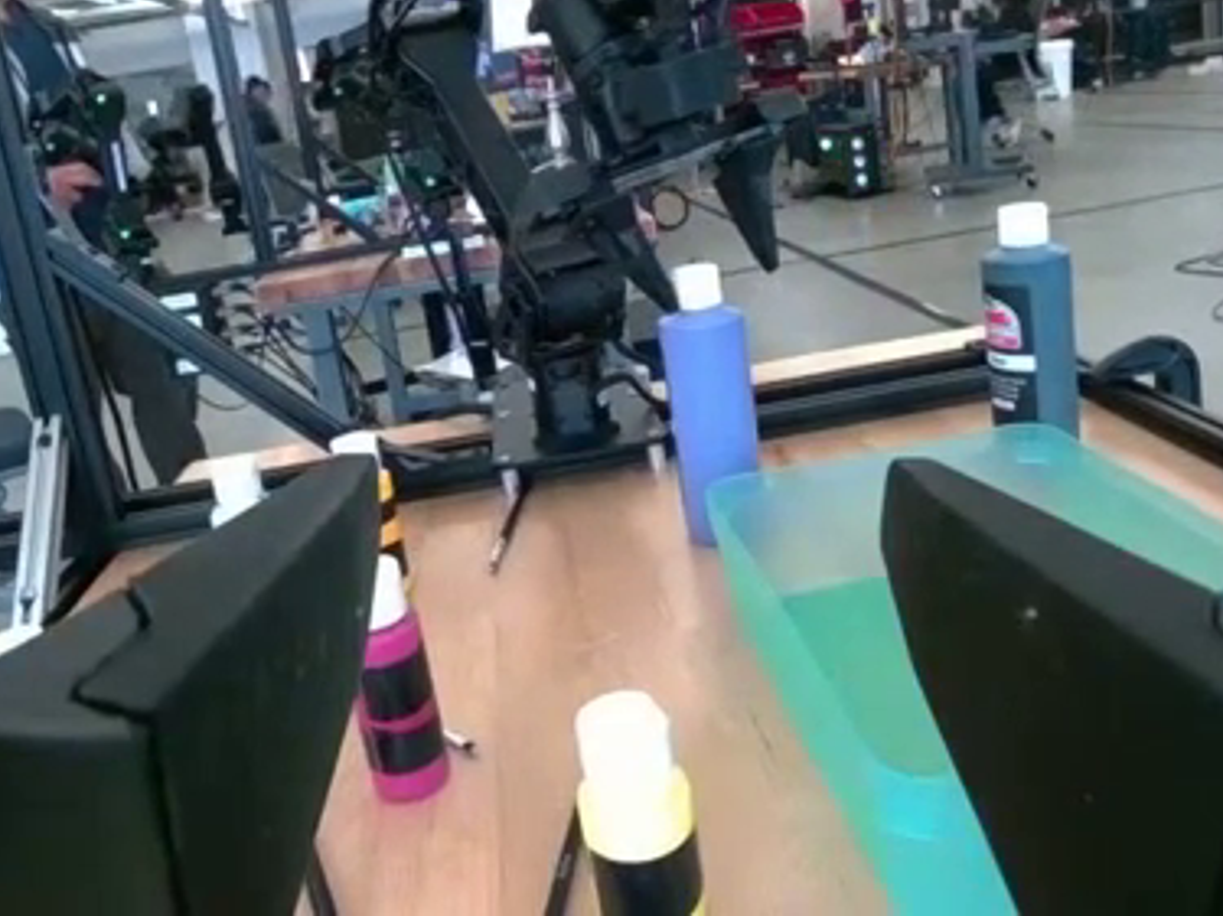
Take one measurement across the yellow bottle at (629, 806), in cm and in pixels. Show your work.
Actual span ≈ 3.2 cm
Opposite edges: (578, 813), (688, 799)
Apparent span = √((688 − 578)² + (813 − 799)²) = 111 px
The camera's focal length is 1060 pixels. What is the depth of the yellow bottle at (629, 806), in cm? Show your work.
Depth = focal length × actual span ÷ apparent span = 1060 × 3.2 ÷ 111 = 30.6 cm
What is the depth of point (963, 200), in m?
5.100
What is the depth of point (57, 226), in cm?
73.9
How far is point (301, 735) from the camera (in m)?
0.082
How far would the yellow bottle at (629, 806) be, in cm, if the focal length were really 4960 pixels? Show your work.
Depth = focal length × actual span ÷ apparent span = 4960 × 3.2 ÷ 111 = 143.0 cm
